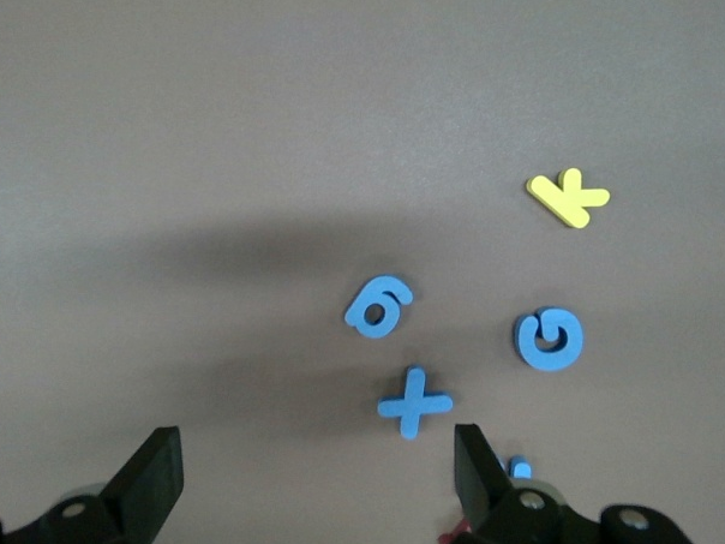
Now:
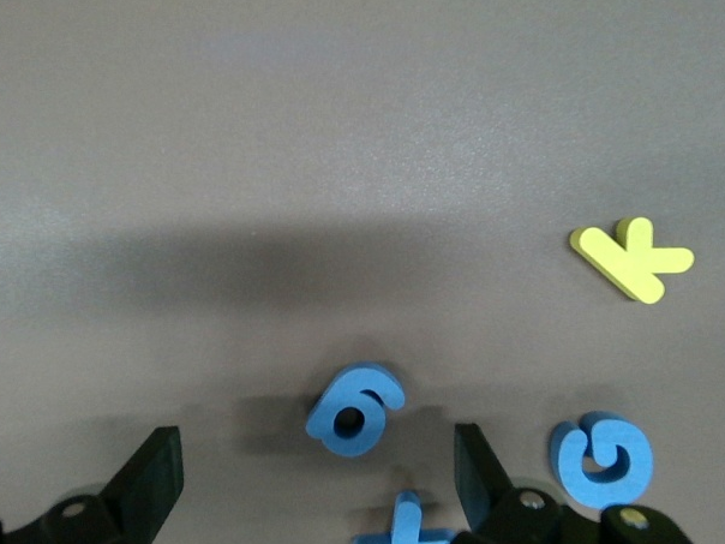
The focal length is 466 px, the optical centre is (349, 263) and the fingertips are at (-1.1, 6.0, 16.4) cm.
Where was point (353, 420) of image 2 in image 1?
[377, 312]
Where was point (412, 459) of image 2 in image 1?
[418, 342]
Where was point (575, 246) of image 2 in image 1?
[529, 190]
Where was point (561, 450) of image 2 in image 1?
[520, 331]
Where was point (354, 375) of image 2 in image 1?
[378, 281]
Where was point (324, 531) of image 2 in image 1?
[358, 395]
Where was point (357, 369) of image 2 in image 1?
[380, 277]
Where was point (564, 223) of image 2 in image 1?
[522, 174]
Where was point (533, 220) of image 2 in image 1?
[500, 172]
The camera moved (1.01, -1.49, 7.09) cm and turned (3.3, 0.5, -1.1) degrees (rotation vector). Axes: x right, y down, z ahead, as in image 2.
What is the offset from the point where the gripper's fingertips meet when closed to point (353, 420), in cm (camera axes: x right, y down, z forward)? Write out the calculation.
Same point in image 1: (377, 312)
Lens distortion: small
With the camera's turn undone = (377, 312) rotated by (-3.3, -0.5, 1.1) degrees = (372, 340)
Parallax in y = 340 - 420 = -80 px
Pixels from centre = 340 - 263 = 77 px
Depth = (focal length * move down - pixels from centre * move ahead) / parallax = (466 * (-1.49) - 77 * 7.09) / (-80) = (-694.34 - 545.93) / (-80) = -1240.27 / (-80) = 15.5 cm
Right of the camera = (x - centre x) * depth / focal length = (353 - 349) * 15.5 / 466 = 0.1 cm
Down from the camera = (y - centre y) * depth / focal length = (420 - 263) * 15.5 / 466 = 5.2 cm
Offset = (right, down, depth) - fingertips = (0.1, 5.2, 15.5) - (-1.1, 6.0, 16.4) = (1.2, -0.8, -0.9) cm
Would closing now pinch that exact spot? yes
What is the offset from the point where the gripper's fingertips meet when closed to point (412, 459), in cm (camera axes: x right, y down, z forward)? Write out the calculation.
Same point in image 1: (418, 342)
Lens distortion: small
With the camera's turn undone = (418, 342) rotated by (-3.3, -0.5, 1.1) degrees = (413, 371)
Parallax in y = 371 - 459 = -88 px
Pixels from centre = 371 - 263 = 108 px
Depth = (focal length * move down - pixels from centre * move ahead) / parallax = (466 * (-1.49) - 108 * 7.09) / (-88) = (-694.34 - 765.72) / (-88) = -1460.06 / (-88) = 16.6 cm
Right of the camera = (x - centre x) * depth / focal length = (412 - 349) * 16.6 / 466 = 2.2 cm
Down from the camera = (y - centre y) * depth / focal length = (459 - 263) * 16.6 / 466 = 7.0 cm
Offset = (right, down, depth) - fingertips = (2.2, 7.0, 16.6) - (-1.1, 6.0, 16.4) = (3.3, 1.0, 0.2) cm
Would closing now pinch that exact spot? maybe
